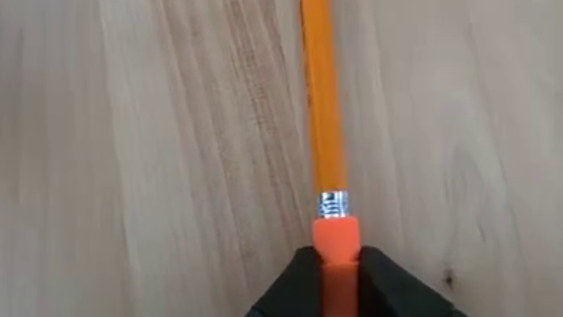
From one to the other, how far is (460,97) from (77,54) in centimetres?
8.0

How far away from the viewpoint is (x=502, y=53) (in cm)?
9.2

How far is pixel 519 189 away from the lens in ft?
0.287

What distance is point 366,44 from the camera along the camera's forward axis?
95 millimetres

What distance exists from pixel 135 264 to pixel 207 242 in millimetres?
16

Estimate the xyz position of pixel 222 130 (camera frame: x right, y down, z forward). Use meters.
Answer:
(-0.012, -0.005, 0.095)

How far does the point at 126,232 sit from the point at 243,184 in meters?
0.026

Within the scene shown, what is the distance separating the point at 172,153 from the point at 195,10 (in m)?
0.031

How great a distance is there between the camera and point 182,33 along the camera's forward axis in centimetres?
10.0

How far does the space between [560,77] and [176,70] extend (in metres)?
0.077

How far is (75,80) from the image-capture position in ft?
0.334

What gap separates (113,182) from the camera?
0.097 m

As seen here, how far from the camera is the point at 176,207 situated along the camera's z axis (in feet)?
0.310

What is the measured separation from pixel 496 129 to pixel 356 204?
31 mm

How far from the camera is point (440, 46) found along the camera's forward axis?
0.094 meters

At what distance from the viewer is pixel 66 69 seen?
0.335 ft

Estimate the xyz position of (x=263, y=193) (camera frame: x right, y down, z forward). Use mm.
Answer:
(-3, 7, 93)

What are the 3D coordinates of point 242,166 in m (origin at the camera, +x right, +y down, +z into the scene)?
(-0.008, 0.002, 0.094)
